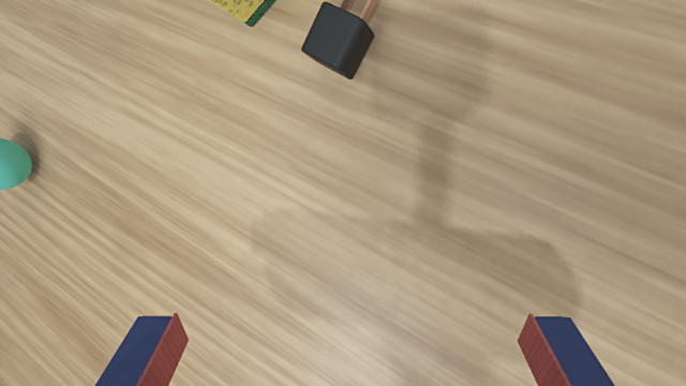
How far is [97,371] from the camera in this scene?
0.852 ft

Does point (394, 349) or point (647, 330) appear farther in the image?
point (394, 349)

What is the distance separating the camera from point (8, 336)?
297 mm

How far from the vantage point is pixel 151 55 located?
21.7 cm

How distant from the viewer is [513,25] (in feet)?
0.480

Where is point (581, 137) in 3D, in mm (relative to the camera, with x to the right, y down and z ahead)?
(101, -23, 141)

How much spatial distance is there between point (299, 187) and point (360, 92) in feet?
0.200

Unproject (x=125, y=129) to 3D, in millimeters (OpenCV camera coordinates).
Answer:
(-149, -44, 230)

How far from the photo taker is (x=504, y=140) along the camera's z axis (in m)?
0.151

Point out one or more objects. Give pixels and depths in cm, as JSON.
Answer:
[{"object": "plug", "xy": [340, 38], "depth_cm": 15.0}]

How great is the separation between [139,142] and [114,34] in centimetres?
7.5

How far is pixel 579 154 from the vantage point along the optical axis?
142mm

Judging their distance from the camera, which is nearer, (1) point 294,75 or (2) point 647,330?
(2) point 647,330

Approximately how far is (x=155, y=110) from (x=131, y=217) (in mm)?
77

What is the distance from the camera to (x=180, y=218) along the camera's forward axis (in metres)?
0.219

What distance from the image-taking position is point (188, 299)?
0.222 meters

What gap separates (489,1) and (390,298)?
149mm

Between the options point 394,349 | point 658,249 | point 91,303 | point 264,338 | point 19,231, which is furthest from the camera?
point 19,231
